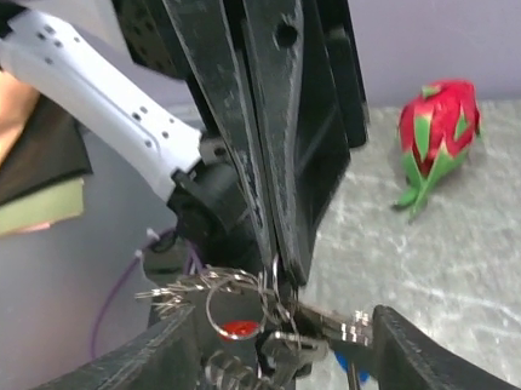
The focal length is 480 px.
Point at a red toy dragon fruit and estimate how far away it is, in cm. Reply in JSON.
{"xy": [441, 120], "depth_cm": 55.5}
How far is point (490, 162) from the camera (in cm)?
62.3
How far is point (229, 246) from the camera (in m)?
0.511
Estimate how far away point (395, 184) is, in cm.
61.8
